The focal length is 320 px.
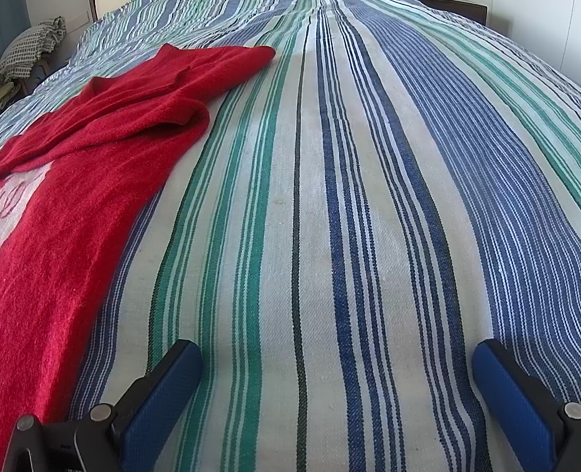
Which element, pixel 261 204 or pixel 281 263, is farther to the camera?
pixel 261 204

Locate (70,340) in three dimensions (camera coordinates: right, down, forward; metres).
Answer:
(-0.085, 0.037, 0.095)

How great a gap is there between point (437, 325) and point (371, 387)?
2.8cm

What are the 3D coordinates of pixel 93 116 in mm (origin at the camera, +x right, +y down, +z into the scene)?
(-187, -111, 243)

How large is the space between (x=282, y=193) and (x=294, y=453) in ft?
0.33

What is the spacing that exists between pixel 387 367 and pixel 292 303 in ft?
0.12

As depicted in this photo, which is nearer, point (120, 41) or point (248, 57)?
point (248, 57)

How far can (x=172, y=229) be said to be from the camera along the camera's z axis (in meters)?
0.14

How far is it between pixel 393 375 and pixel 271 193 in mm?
89

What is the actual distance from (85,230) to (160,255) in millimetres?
50

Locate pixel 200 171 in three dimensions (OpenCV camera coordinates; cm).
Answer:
(-4.8, -3.4, 16.3)

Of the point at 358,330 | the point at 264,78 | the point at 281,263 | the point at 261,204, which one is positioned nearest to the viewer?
the point at 358,330

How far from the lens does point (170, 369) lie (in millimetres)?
80

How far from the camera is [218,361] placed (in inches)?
3.64

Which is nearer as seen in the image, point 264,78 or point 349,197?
point 349,197

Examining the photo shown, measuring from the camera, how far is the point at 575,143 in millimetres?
130

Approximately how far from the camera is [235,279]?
11.0 cm

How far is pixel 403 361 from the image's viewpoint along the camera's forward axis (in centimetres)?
8.1

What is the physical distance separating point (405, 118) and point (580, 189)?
4.08 inches

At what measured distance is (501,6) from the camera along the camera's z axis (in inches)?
43.29

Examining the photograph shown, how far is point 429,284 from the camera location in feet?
0.31

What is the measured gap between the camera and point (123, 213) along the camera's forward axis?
0.14 m

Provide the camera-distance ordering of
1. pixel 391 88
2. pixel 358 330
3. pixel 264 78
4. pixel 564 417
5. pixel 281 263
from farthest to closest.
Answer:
pixel 264 78 > pixel 391 88 > pixel 281 263 > pixel 358 330 > pixel 564 417
